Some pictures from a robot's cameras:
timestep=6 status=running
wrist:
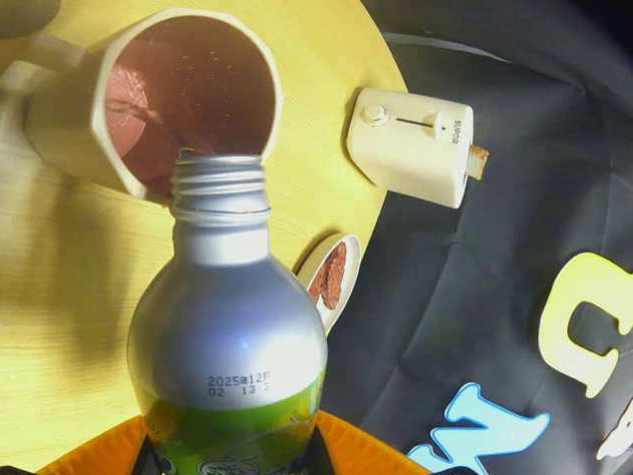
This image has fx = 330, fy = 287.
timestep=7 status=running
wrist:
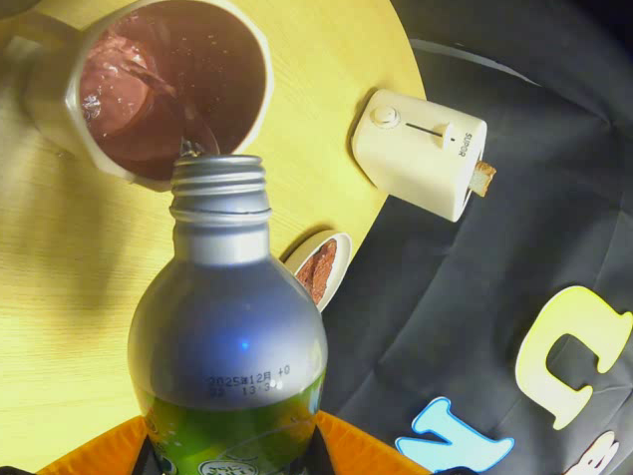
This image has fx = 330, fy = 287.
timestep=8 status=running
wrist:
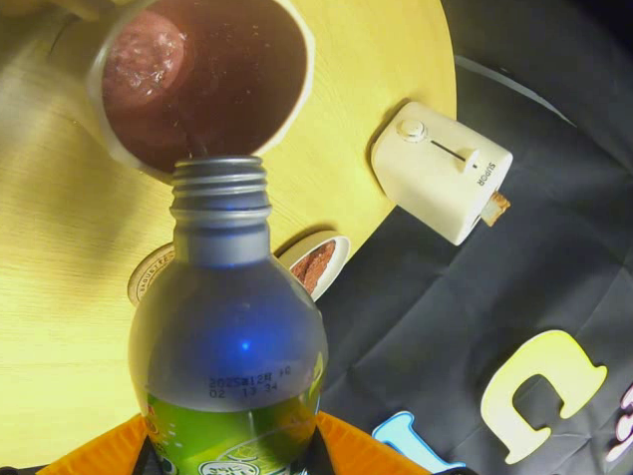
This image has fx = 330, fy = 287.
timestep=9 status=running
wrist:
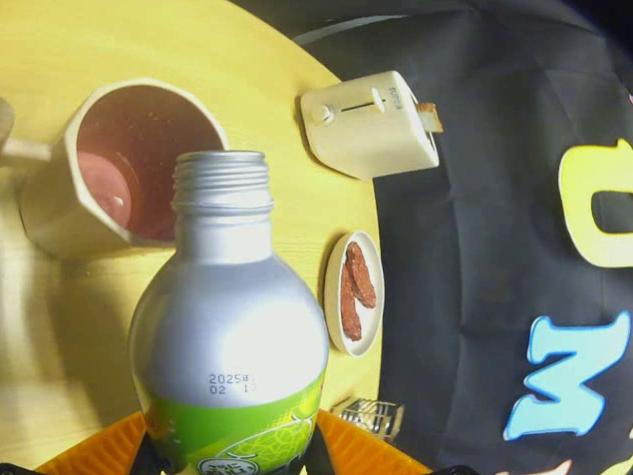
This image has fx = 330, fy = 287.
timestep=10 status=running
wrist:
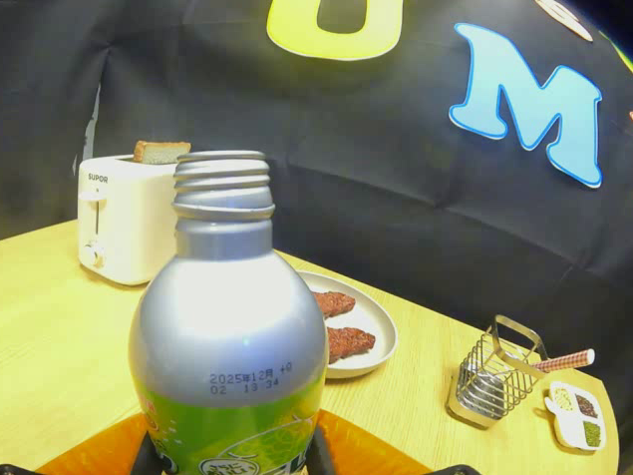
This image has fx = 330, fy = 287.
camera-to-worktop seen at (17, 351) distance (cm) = 20.3
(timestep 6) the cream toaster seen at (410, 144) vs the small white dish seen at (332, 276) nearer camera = cream toaster
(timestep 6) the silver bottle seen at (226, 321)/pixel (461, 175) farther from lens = pixel (461, 175)
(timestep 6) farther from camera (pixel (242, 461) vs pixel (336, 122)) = pixel (336, 122)
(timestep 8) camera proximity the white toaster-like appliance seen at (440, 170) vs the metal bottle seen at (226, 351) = metal bottle
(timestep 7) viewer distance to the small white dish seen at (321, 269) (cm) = 55.0
